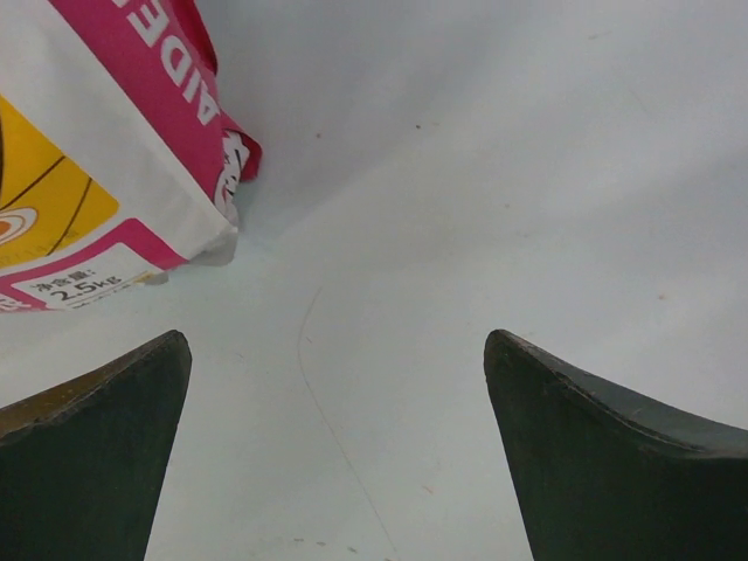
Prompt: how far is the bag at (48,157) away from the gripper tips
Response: Roughly 11.5cm.

